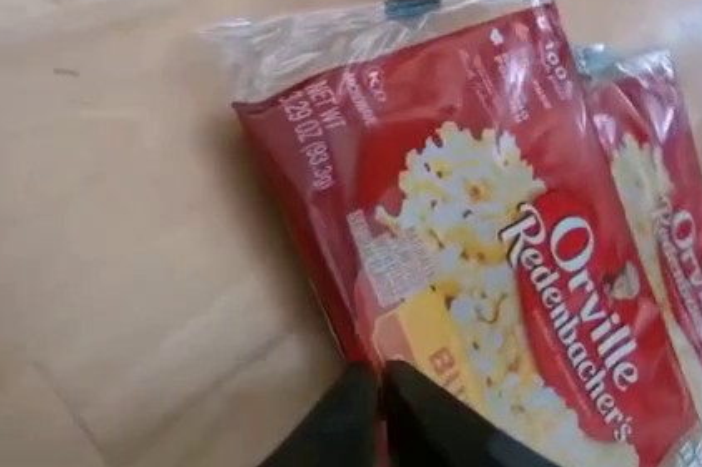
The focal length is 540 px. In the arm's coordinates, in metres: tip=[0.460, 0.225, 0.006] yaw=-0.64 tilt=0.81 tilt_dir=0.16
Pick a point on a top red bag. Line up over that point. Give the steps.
Top red bag: at (361, 328)
Spot straight below the gripper: (364, 381)
Gap right in the image ≈ -0.009 m
Gap up in the image ≈ 0.010 m
Image right, in the arm's axes = (cos(yaw), sin(yaw)) = (cos(-0.64), sin(-0.64)) = (0.802, -0.597)
Image up, in the arm's axes = (-sin(yaw), cos(yaw)) = (0.597, 0.802)
Move = gap right · image right + gap up · image up = -0.009 · (0.802, -0.597) + 0.010 · (0.597, 0.802) = (-0.001, 0.013) m
New position = tip + move = (0.460, 0.225) + (-0.001, 0.013) = (0.459, 0.238) m
Distance to move = √((-0.001)² + 0.013²) = 0.013 m
Lined up to begin with (within 0.02 m)? 0.013 < 0.02, so yes
